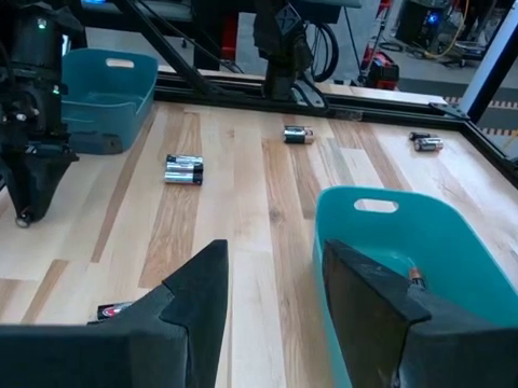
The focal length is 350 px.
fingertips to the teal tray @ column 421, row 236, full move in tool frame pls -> 18.4 centimetres right; 11.7 centimetres down; 24.0 centimetres forward
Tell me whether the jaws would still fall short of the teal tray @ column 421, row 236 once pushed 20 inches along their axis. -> No
